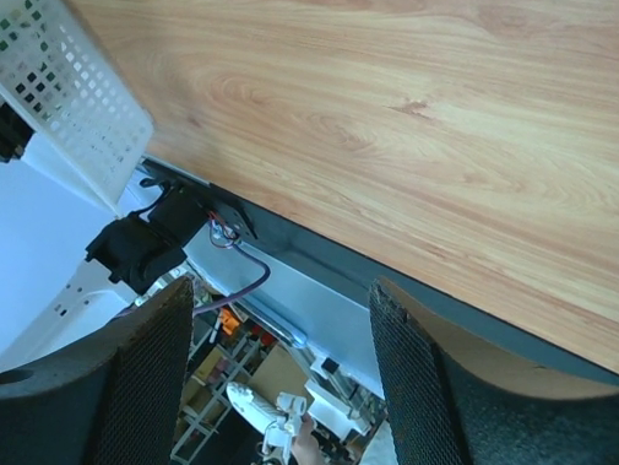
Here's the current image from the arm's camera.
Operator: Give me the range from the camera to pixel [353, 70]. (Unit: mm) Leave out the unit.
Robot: 257
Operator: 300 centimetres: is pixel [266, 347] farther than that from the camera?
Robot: Yep
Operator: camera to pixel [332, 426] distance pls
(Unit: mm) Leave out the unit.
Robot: 1200
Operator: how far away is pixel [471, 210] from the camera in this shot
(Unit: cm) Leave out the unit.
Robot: 29.5
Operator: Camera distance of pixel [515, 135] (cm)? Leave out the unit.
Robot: 22.5
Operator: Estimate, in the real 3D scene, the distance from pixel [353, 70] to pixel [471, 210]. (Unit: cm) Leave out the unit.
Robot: 11.2
